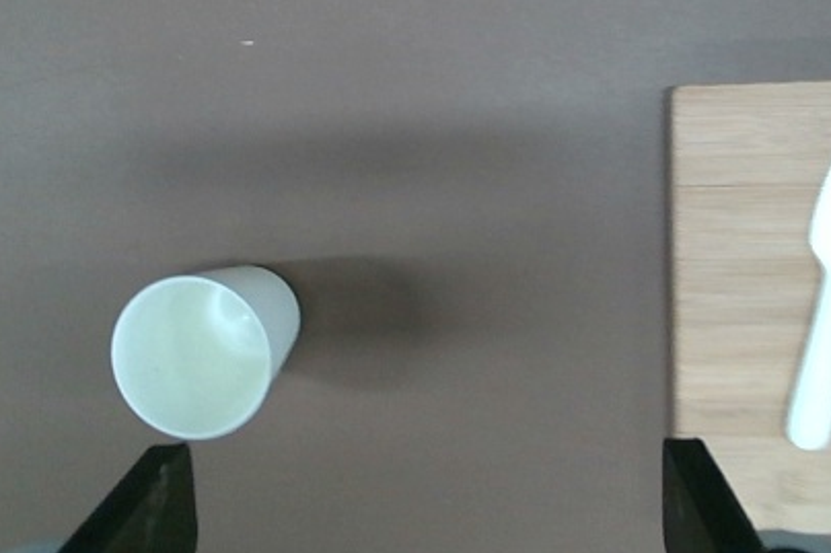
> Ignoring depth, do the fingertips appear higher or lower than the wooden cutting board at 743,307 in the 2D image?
lower
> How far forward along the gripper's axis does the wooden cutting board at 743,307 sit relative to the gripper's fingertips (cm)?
24.2 centimeters
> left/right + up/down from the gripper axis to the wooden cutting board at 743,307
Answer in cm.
14.9 centimeters to the right, then 4.3 centimeters down
